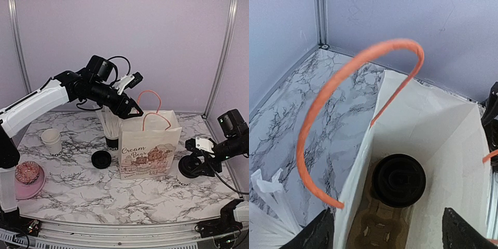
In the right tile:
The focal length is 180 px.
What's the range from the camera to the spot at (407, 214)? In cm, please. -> Estimated at 31.9 cm.
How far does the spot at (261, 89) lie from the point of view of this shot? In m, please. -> About 0.477 m from the camera.
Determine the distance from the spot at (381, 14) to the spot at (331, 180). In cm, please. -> Straight line: 52.8 cm.
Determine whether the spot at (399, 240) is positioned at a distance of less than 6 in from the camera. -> no
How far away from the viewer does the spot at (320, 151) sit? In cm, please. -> Its depth is about 41.0 cm.
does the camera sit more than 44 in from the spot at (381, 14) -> no
